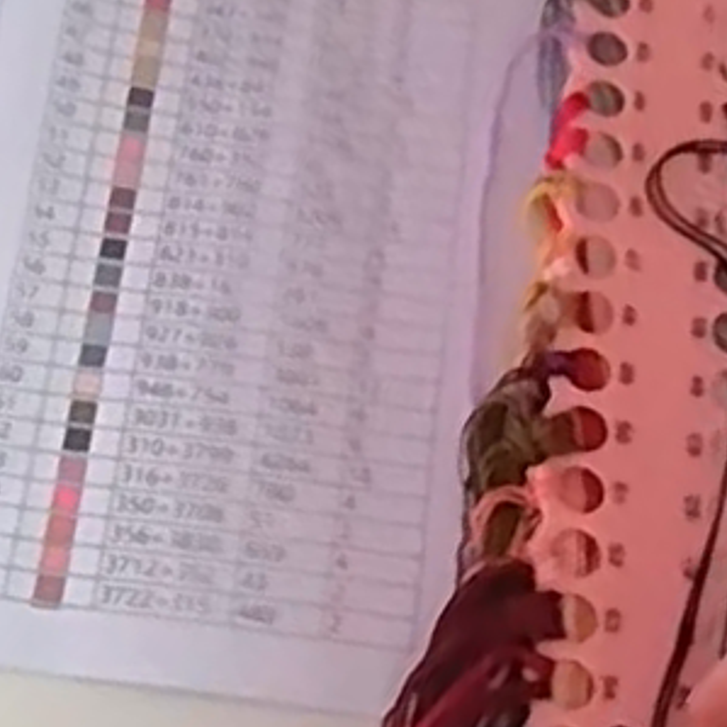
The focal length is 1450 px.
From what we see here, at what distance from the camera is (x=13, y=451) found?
0.359 metres

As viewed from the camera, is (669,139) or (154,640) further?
(669,139)

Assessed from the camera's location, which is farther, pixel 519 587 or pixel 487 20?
pixel 487 20

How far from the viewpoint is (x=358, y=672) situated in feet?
1.122

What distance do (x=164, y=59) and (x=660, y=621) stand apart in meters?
0.199

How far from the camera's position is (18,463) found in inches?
14.09

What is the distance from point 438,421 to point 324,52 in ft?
0.372

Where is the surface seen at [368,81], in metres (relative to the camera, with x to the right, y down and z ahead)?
(0.001, -0.078, 0.403)

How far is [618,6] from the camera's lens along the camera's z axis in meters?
0.406

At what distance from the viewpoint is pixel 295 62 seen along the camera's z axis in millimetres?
404

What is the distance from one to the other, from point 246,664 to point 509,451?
0.269 feet

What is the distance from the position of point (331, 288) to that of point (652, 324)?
82mm

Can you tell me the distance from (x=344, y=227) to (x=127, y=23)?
3.37 inches

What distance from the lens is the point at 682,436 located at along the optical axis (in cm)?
36.1

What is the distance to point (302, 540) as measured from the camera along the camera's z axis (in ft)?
1.160

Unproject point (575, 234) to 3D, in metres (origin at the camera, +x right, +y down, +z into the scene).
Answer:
(0.054, -0.033, 0.379)

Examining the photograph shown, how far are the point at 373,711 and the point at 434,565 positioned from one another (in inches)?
1.50

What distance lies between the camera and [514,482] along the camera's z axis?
35.4 cm

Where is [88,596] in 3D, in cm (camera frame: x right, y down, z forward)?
(-6.7, 5.7, 34.6)

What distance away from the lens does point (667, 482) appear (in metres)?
0.357

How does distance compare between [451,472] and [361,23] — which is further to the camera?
[361,23]
